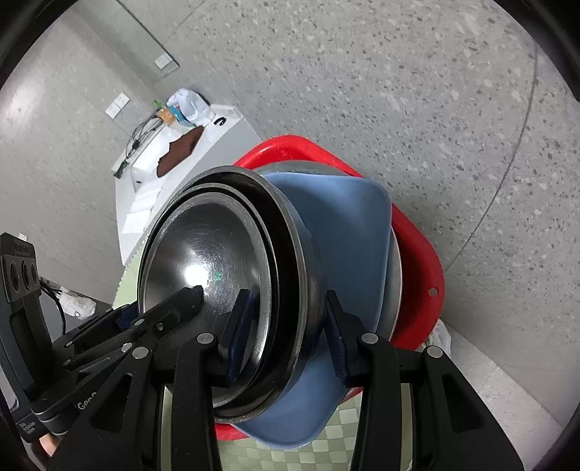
Find the distance between the point at [182, 211] and the camera. Round it.
=> 14 cm
Check whether the camera can see a blue plate. Yes or no?
=> yes
Verify: the red plate at [420, 264] has smaller depth from the camera than the point at [229, 415]. Yes or no?
=> no
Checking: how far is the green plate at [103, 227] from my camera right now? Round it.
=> no green plate in this image
